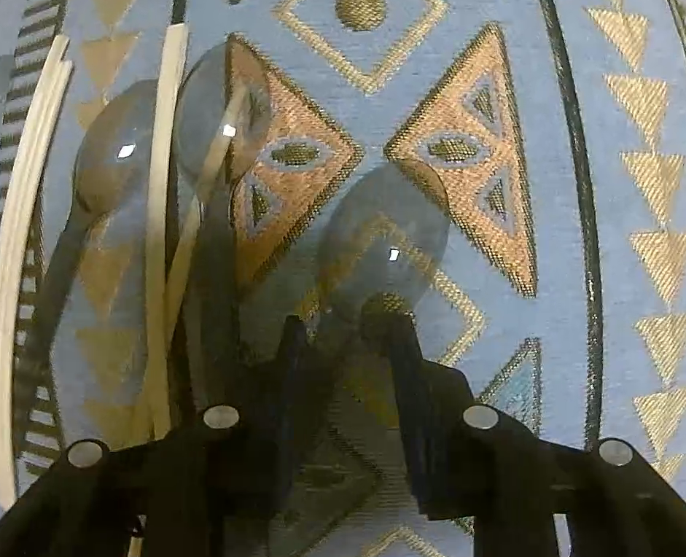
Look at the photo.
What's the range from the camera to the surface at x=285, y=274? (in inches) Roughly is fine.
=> 5
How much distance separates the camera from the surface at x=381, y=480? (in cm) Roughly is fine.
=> 14
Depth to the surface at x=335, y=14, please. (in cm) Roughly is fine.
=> 13
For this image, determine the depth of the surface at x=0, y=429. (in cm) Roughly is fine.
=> 15
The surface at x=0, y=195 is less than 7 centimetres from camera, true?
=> no
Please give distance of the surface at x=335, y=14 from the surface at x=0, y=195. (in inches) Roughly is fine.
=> 6
